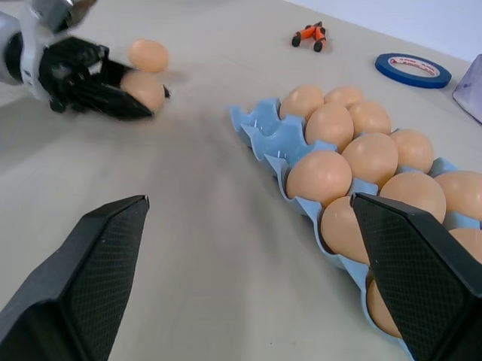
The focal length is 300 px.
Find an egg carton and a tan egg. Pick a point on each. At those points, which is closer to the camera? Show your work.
Egg carton: at (276, 143), depth ≈ 26.7 cm
Tan egg: at (320, 177), depth ≈ 20.6 cm
Depths: 20.6 < 26.7
Answer: tan egg
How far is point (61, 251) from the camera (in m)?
0.063
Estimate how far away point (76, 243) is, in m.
0.065
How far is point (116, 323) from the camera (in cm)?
7.3
